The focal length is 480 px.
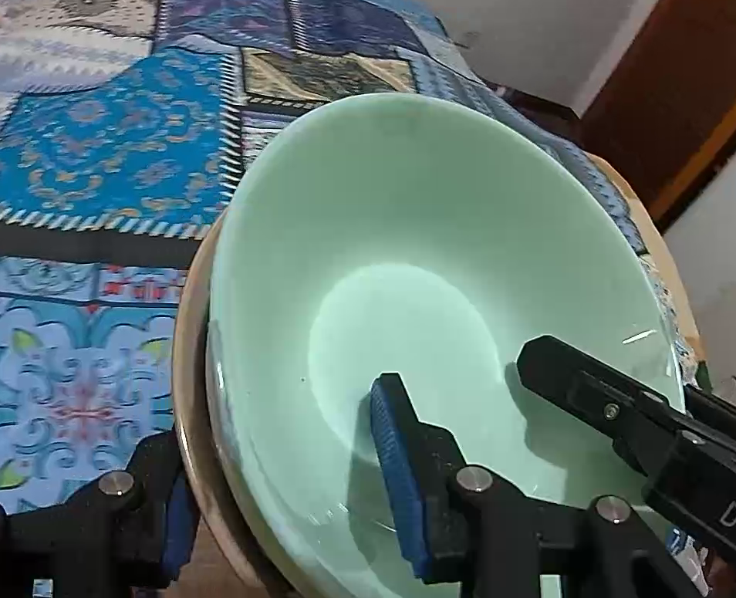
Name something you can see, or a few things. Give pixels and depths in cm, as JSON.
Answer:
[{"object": "brown-rimmed plate", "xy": [192, 390], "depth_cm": 8.6}, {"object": "green bowl", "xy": [420, 267], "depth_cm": 15.7}, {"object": "blue patchwork tablecloth", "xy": [80, 174], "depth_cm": 28.6}]

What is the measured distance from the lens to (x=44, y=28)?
0.396m

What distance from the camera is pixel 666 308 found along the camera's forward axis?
0.423 metres

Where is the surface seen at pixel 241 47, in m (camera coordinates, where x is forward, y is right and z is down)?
(0.467, -0.136, -0.284)

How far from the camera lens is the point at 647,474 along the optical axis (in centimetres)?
9.9

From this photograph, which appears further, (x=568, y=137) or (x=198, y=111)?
(x=568, y=137)

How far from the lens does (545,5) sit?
166.6 centimetres

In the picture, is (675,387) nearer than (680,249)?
Yes

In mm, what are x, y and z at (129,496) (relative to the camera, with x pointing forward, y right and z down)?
(69, -40, 35)

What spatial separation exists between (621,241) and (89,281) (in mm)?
270

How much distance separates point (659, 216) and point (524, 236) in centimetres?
143.8

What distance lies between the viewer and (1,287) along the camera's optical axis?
0.214 metres

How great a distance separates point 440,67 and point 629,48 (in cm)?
192.4

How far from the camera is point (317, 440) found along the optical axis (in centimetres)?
11.9

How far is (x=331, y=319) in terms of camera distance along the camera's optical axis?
135 millimetres

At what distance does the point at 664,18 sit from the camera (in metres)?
1.615

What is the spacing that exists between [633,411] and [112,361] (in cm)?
23.7

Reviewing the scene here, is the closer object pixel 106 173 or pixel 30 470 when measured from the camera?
pixel 30 470
